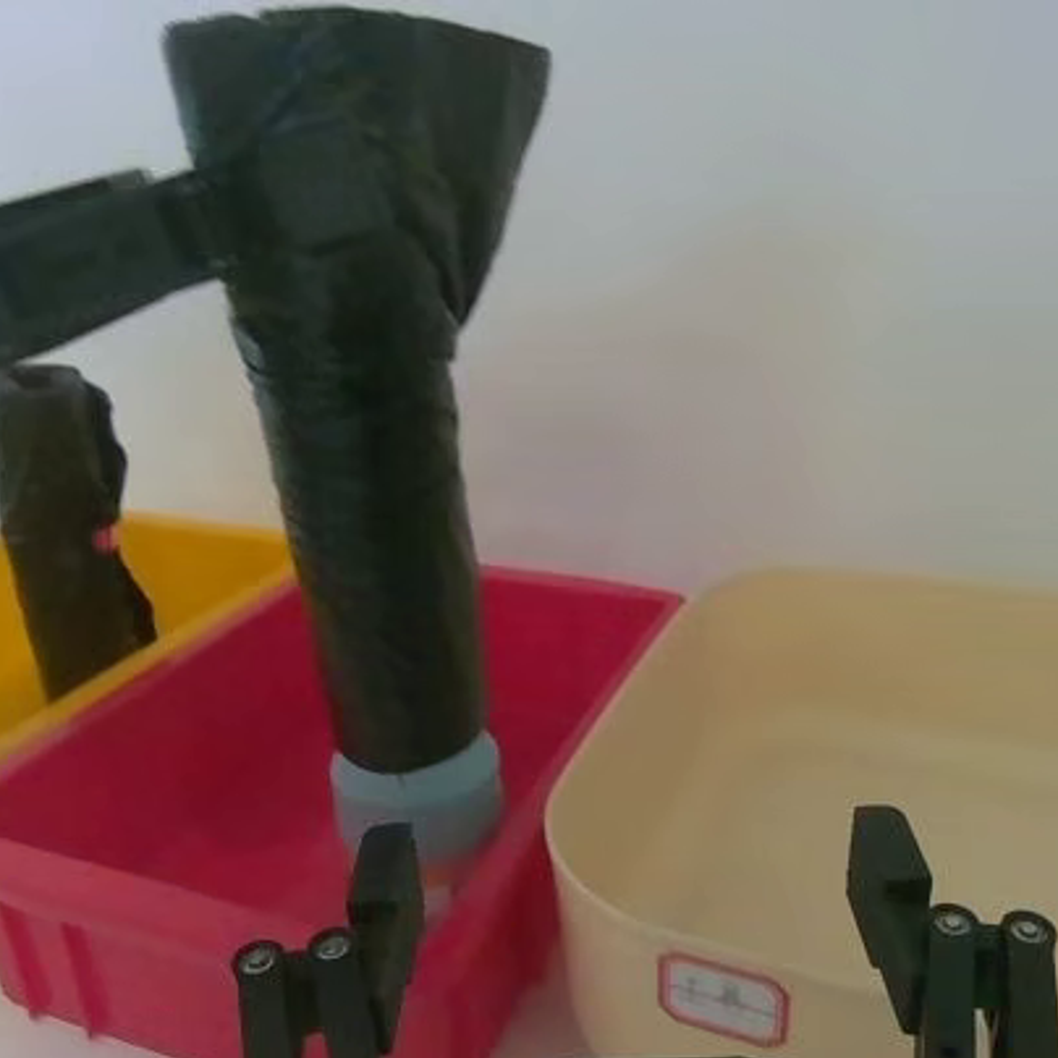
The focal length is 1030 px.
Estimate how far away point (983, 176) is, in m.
0.409
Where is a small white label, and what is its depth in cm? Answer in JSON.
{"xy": [713, 996], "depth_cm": 24.4}
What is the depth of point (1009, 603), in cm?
42.8
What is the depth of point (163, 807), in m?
0.390
